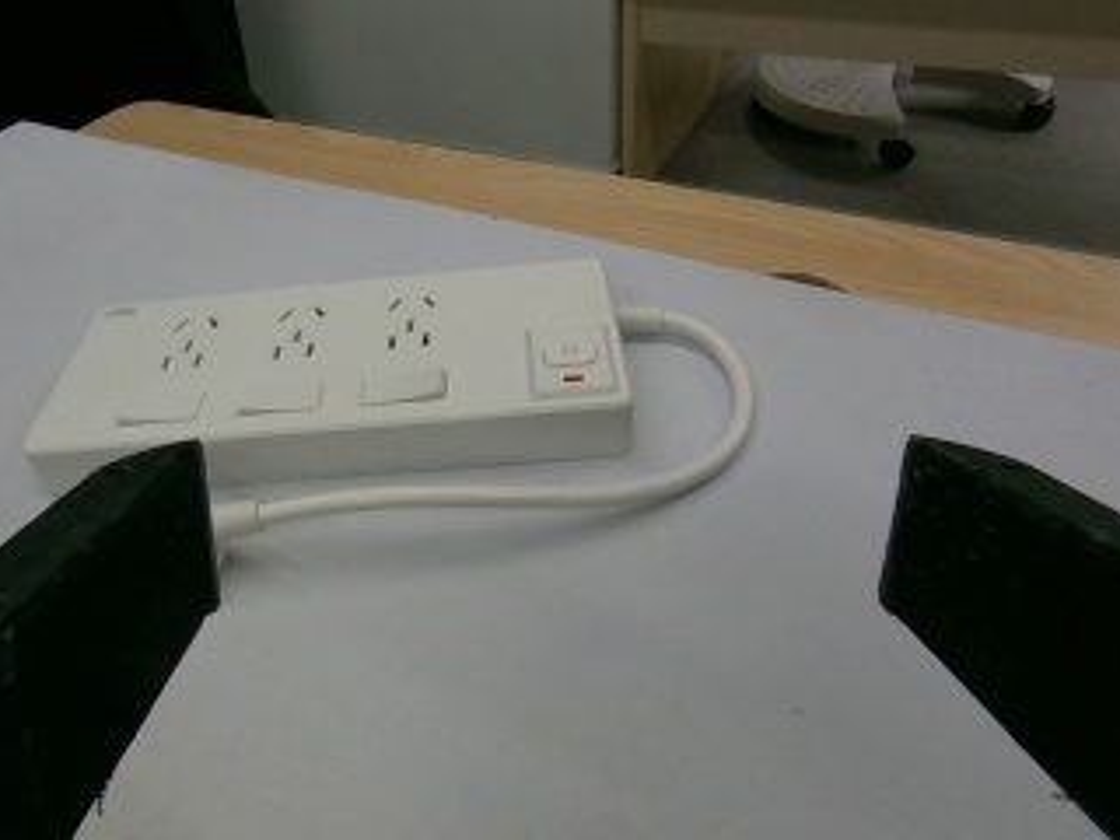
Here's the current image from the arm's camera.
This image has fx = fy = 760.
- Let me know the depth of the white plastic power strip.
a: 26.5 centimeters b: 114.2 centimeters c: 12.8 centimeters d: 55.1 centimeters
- a: 26.5 centimeters
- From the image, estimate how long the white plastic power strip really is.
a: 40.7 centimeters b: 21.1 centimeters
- b: 21.1 centimeters
